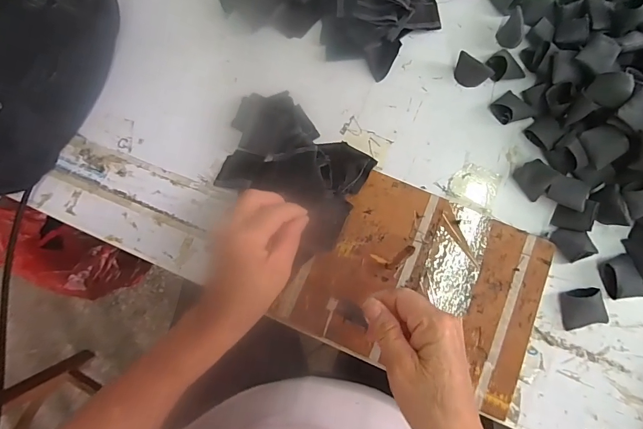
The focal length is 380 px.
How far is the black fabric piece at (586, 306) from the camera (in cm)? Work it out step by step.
Edges: (560, 312), (604, 304)
Real span ≈ 4.5 cm
Span in the image = sqrt((604 - 560)^2 + (312 - 304)^2) = 45 px
Distance = focal length * real span / span in the image = 380 * 4.5 / 45 = 38.0 cm
